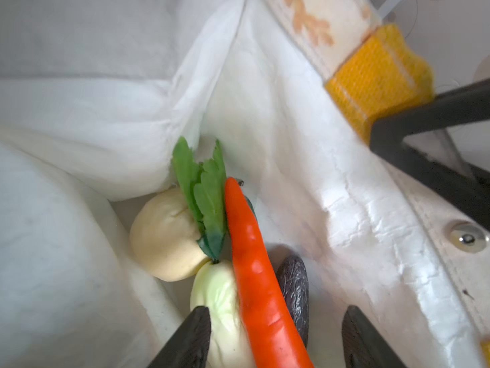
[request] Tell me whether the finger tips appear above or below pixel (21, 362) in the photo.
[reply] Above.
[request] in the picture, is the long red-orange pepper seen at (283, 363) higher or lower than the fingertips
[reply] Lower.
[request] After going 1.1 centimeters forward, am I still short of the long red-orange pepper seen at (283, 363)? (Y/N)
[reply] Y.
